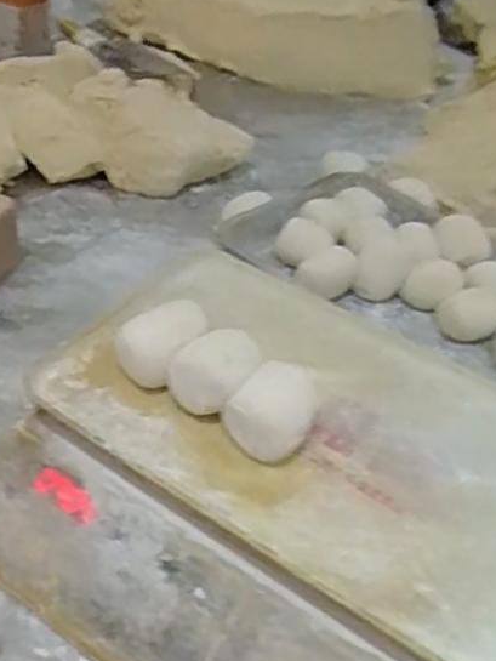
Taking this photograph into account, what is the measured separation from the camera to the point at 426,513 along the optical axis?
0.46 m

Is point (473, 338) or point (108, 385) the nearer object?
point (108, 385)

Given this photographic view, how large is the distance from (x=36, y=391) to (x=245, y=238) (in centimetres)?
38.3

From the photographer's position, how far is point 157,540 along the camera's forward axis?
1.463 ft

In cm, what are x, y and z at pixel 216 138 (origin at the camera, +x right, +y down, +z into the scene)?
(-3.9, -22.7, 87.0)

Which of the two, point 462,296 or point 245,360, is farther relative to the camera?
point 462,296

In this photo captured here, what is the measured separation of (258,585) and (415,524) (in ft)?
0.34

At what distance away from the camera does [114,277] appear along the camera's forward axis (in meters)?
0.74

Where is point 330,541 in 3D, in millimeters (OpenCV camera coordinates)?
(47, 123, 432)

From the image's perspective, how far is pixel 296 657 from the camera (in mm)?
411

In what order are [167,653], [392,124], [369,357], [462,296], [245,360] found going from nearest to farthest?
[167,653], [245,360], [369,357], [462,296], [392,124]

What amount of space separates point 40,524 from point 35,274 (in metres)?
0.33

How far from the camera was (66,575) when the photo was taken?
0.45 m

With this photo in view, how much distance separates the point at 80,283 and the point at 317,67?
26.52 inches

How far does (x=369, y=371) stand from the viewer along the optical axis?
55.6 cm

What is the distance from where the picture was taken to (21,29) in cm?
171.9

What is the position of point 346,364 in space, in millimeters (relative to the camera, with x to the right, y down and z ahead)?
(72, 26, 557)

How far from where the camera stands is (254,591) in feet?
1.39

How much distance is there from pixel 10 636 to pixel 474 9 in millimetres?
1383

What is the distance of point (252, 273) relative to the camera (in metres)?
0.62

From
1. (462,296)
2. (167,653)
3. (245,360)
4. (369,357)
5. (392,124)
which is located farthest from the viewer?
(392,124)

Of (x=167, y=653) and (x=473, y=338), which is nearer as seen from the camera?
(x=167, y=653)

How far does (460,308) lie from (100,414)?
0.43 m
